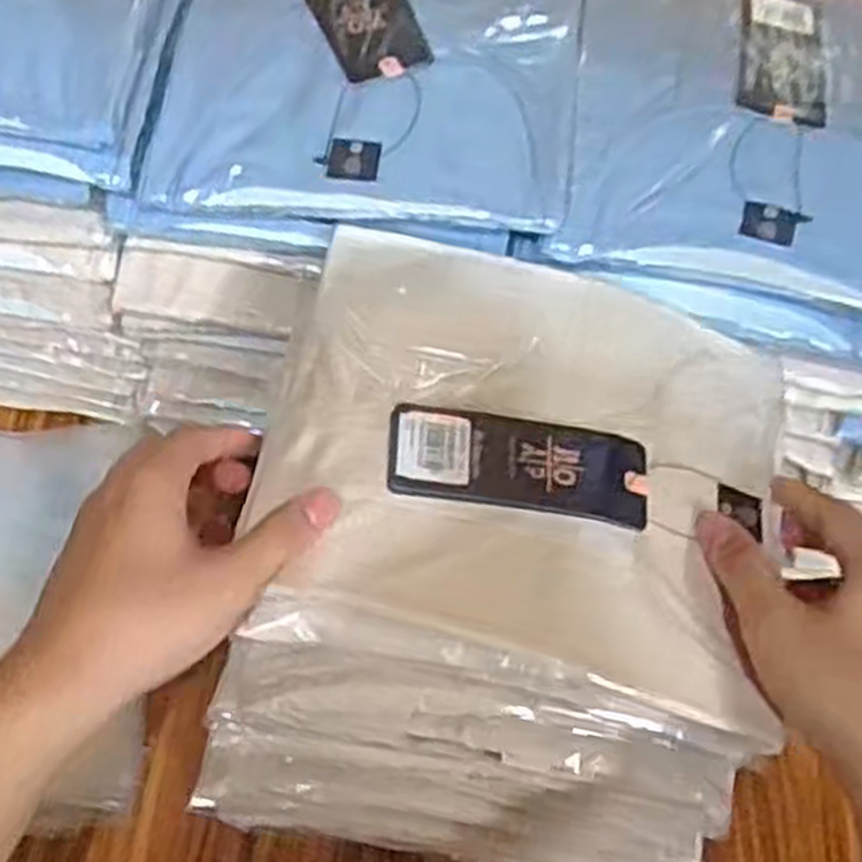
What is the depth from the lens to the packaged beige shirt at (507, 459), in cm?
48.5
